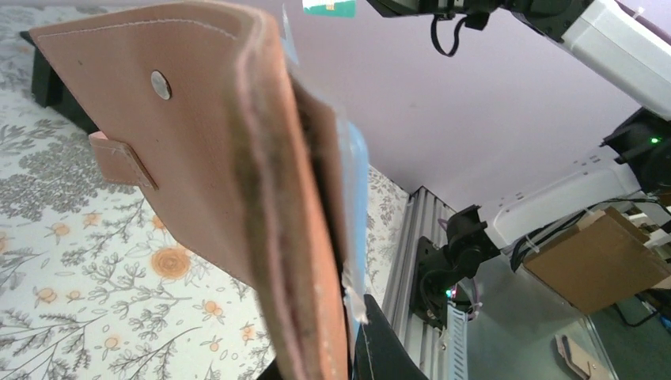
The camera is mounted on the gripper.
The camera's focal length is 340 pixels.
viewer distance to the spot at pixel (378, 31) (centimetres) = 74.5
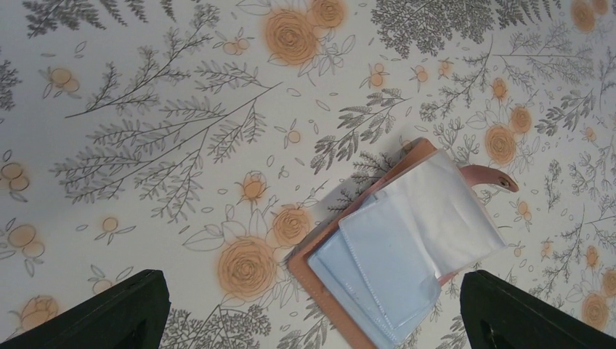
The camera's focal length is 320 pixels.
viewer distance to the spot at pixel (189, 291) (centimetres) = 20.0
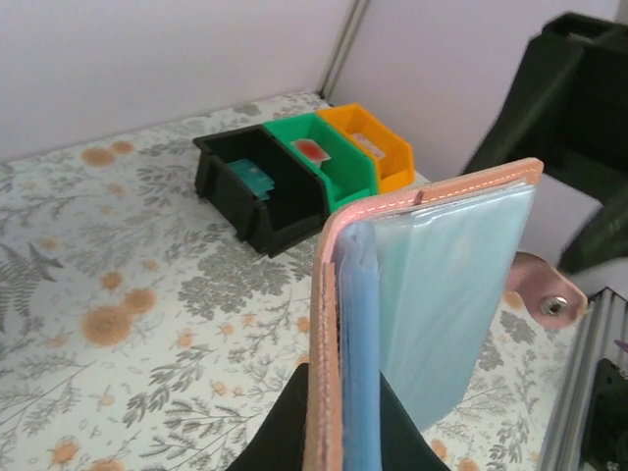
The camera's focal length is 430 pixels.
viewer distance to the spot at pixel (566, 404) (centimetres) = 56.3
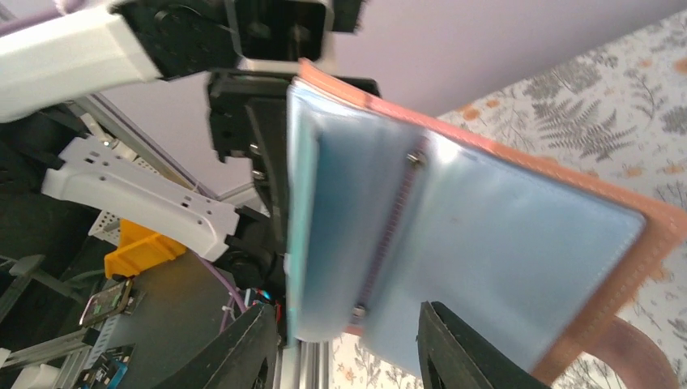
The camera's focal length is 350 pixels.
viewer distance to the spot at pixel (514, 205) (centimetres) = 10.8
